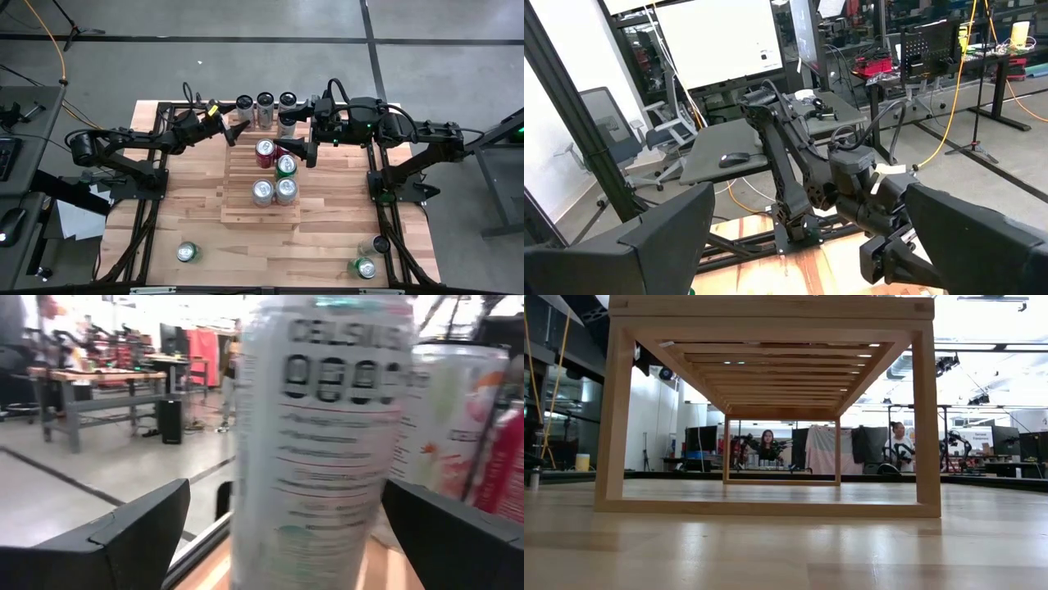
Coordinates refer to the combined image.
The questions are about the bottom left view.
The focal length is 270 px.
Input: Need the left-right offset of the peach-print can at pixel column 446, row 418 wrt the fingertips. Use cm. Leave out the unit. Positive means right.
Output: 10.7
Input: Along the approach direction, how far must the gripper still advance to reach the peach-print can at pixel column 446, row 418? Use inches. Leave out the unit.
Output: 2.7
